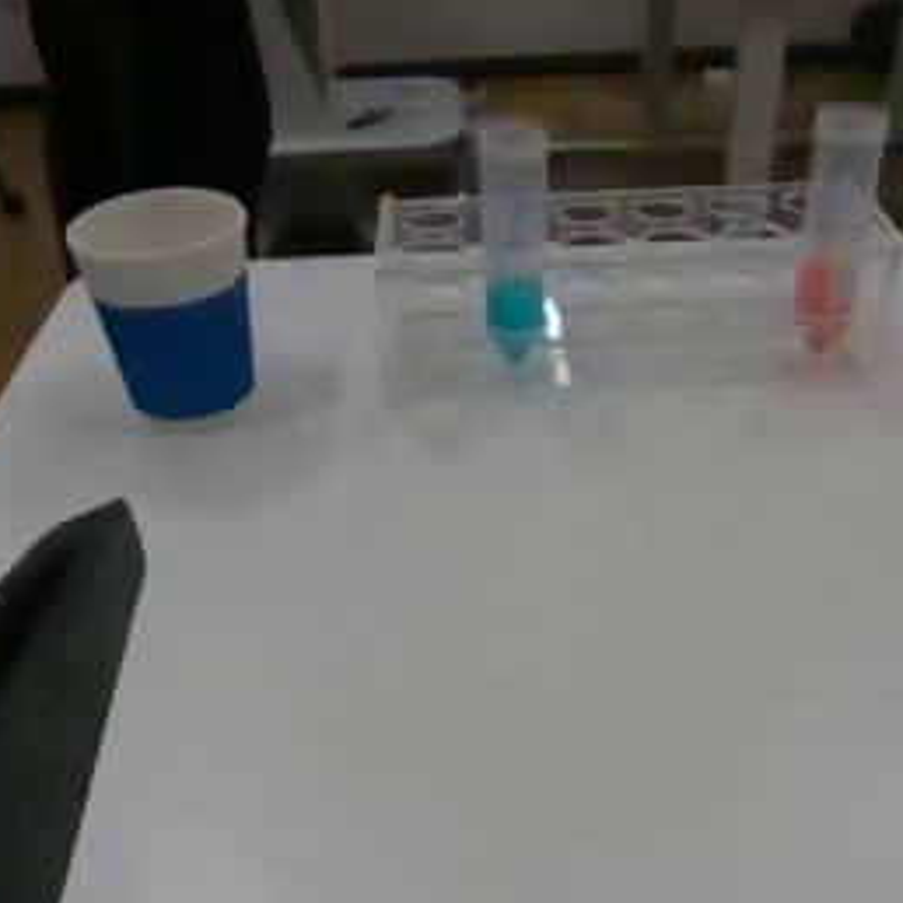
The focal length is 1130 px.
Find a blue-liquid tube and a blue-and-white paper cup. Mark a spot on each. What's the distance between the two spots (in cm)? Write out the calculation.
Blue-liquid tube: at (509, 141), depth ≈ 48.2 cm
Blue-and-white paper cup: at (152, 239), depth ≈ 51.5 cm
Difference across the image ≈ 16.6 cm
Depth difference = 51.5 − 48.2 = 3.3 cm
Distance = √(difference across the image² + depth difference²) = √(16.6² + 3.3²) = 16.9 cm
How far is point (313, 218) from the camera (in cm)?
210.0
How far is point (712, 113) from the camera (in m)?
3.006
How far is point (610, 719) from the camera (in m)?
0.388
